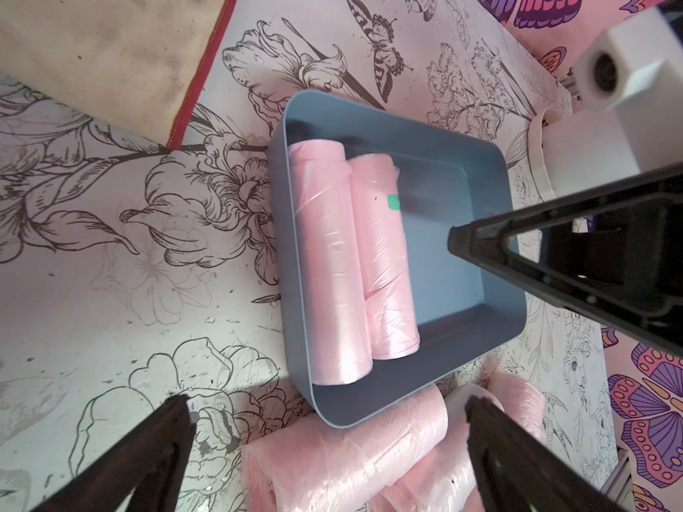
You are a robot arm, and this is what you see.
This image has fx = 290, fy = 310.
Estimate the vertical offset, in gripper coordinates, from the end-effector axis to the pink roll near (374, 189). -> 1.5 in up.
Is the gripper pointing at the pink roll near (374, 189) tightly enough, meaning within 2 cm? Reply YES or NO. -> NO.
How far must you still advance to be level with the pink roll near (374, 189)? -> ~4.7 in.
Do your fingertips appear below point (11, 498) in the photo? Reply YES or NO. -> NO.
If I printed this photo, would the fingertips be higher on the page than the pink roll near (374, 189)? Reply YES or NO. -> NO.
